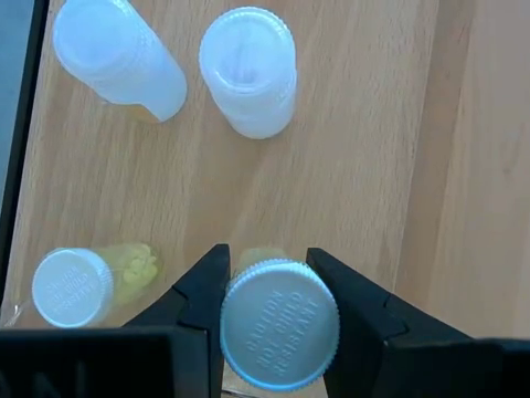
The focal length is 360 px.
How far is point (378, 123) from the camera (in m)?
0.167
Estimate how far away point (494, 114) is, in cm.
20.2
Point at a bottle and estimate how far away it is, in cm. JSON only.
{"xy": [110, 50], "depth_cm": 12.1}
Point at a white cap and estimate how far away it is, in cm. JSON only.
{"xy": [72, 283], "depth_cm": 11.9}
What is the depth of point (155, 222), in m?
0.177
